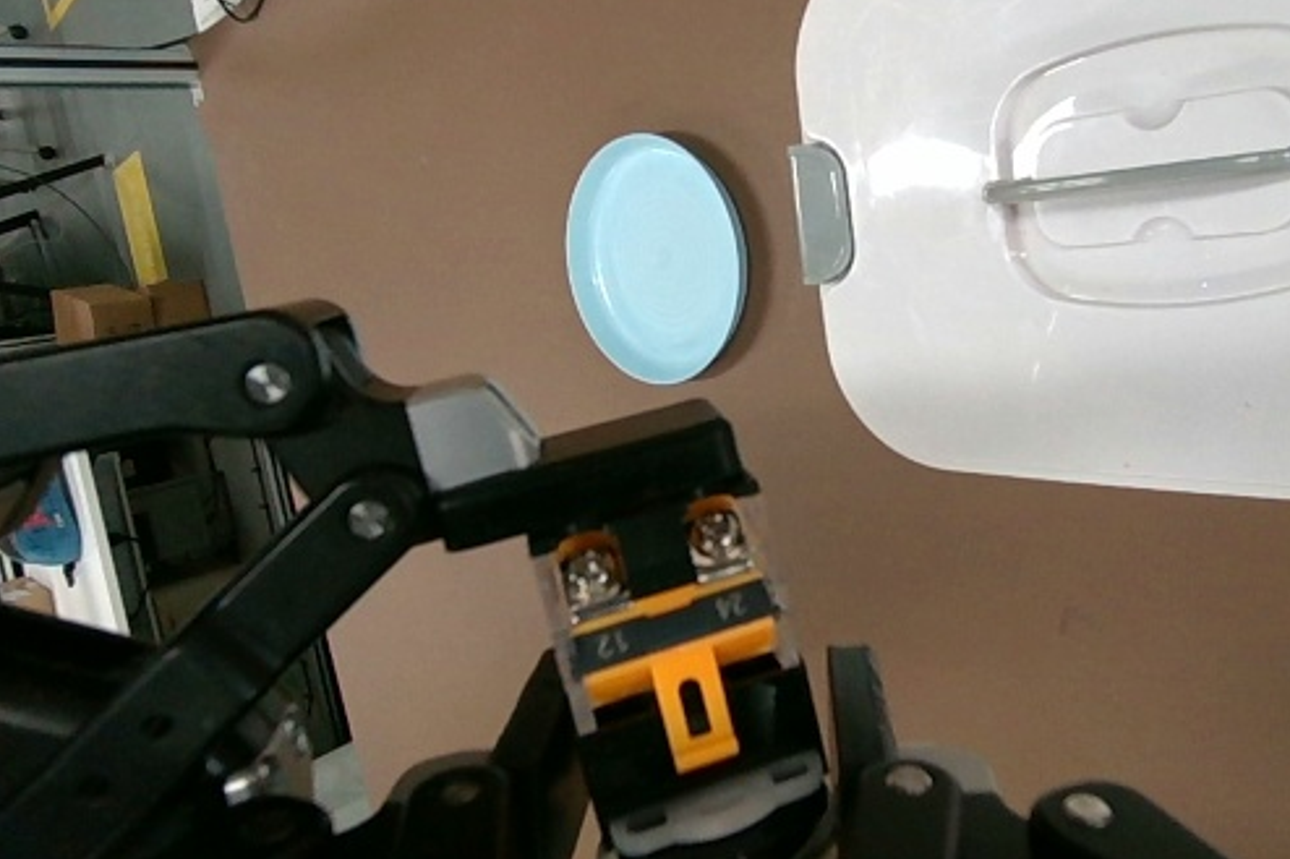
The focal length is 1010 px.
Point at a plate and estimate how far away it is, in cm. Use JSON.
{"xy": [654, 236], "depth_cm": 74.2}
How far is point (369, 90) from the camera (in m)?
0.974
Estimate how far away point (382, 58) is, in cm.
95.1
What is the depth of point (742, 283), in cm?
69.0
